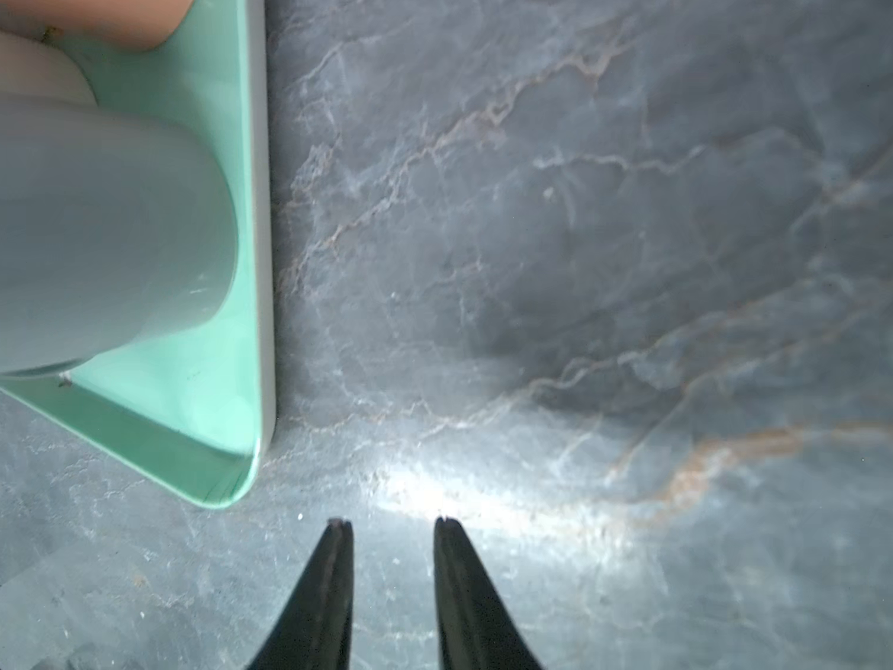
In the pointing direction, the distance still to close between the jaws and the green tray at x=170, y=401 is 9.3 centimeters.
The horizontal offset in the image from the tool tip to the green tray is 11.1 centimeters to the left.
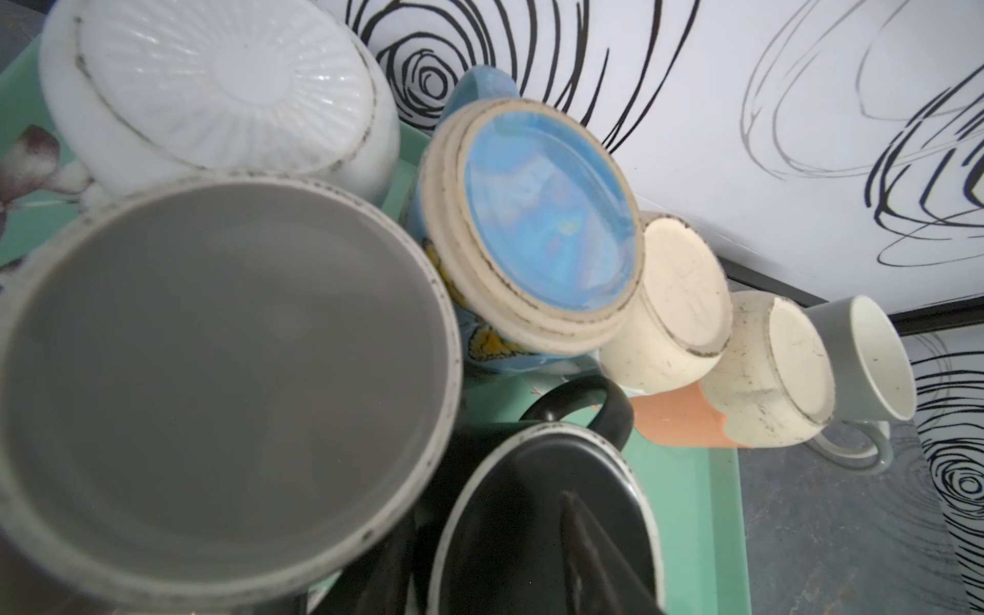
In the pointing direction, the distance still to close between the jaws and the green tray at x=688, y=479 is 11.6 centimeters.
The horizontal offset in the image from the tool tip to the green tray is 15.1 centimeters to the right.
